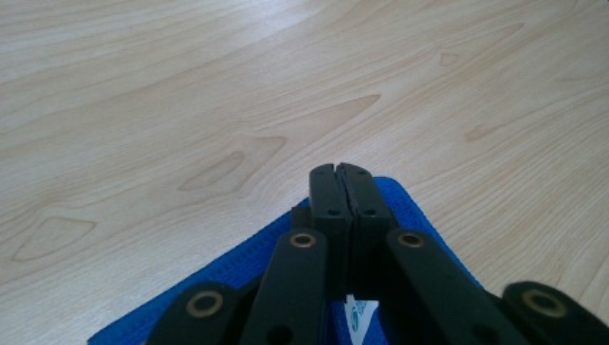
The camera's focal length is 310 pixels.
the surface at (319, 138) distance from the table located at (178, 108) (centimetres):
7.9
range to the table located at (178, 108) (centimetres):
17.0
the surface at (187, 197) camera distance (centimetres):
15.1
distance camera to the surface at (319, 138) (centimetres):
18.0
